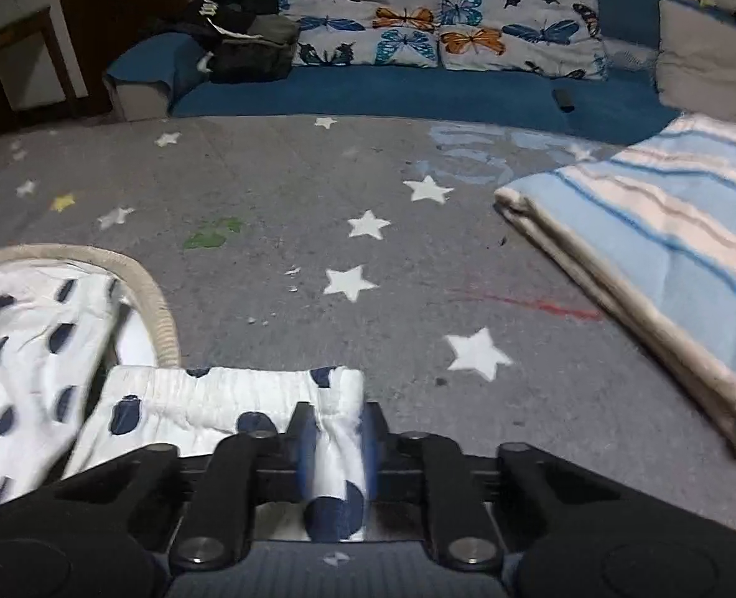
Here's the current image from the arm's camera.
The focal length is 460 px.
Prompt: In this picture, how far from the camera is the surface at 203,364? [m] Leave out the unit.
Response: 0.200

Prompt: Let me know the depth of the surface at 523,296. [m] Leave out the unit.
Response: 0.220

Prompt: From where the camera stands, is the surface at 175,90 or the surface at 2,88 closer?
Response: surface at 175,90

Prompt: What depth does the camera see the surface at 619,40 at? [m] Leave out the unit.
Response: 1.321

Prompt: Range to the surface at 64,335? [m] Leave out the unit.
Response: 0.205

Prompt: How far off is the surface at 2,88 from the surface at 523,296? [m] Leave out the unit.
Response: 3.469

